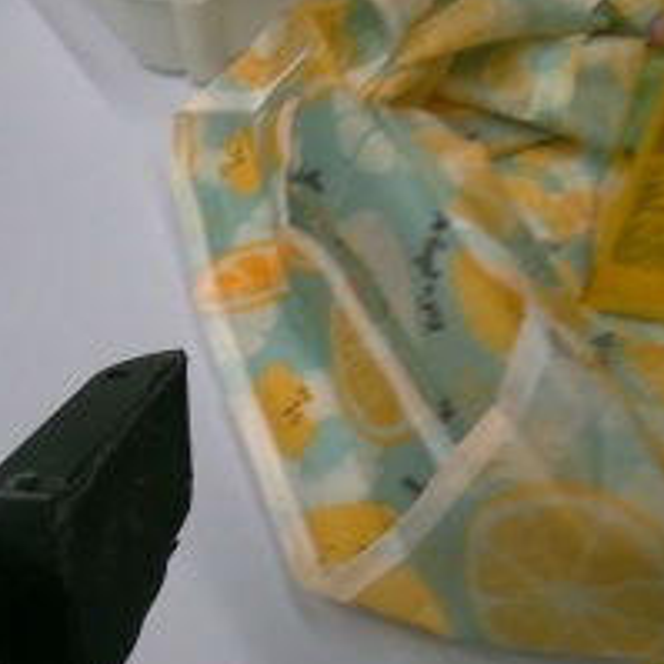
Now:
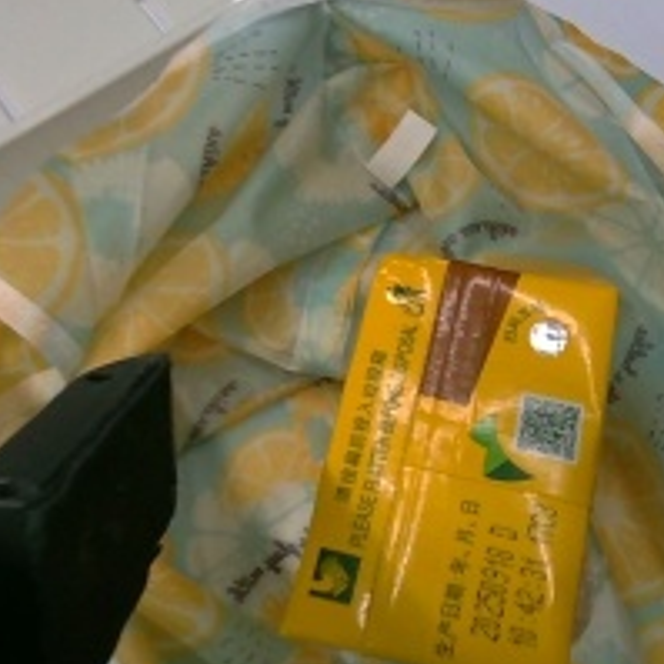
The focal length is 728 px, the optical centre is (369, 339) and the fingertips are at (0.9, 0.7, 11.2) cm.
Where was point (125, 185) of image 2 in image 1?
out of view
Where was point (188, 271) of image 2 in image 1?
[472, 6]
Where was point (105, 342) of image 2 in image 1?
[413, 41]
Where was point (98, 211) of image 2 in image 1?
out of view
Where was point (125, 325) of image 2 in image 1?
[429, 32]
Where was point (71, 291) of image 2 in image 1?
out of view
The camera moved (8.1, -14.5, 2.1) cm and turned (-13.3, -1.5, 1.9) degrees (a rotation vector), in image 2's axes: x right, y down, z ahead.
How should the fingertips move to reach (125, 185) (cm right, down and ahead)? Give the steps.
Same point in image 1: out of view, so can't triangulate
Depth: about 17.2 cm
Right of the camera = (x - centre x) * depth / focal length = (125 - 369) * 17.2 / 728 = -5.8 cm
Down from the camera = (y - centre y) * depth / focal length = (185 - 339) * 17.2 / 728 = -3.6 cm
From the fingertips = (right, down, depth) - fingertips = (-5.8, -3.6, 17.2) - (0.9, 0.7, 11.2) = (-6.7, -4.3, 6.0) cm
Is that point where the fingertips would close? no
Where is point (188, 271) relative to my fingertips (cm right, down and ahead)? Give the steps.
Same point in image 1: (472, 6)
Lens distortion: small
With the camera's turn undone = (472, 6) rotated by (13.3, 1.5, -1.9) degrees = (493, -234)
Disparity in y = -234 - 271 = -505 px
Pixels from centre = -234 - 339 = -573 px
Depth = (focal length * move down - pixels from centre * move ahead) / disparity = (728 * (-14.5) - (-573) * 2.1) / (-505) = (-10556 - (-1203.3)) / (-505) = -9352.7 / (-505) = 18.5 cm
Right of the camera = (x - centre x) * depth / focal length = (188 - 369) * 18.5 / 728 = -4.6 cm
Down from the camera = (y - centre y) * depth / focal length = (271 - 339) * 18.5 / 728 = -1.7 cm
From the fingertips = (right, down, depth) - fingertips = (-4.6, -1.7, 18.5) - (0.9, 0.7, 11.2) = (-5.5, -2.4, 7.3) cm
Is that point where the fingertips would close? no
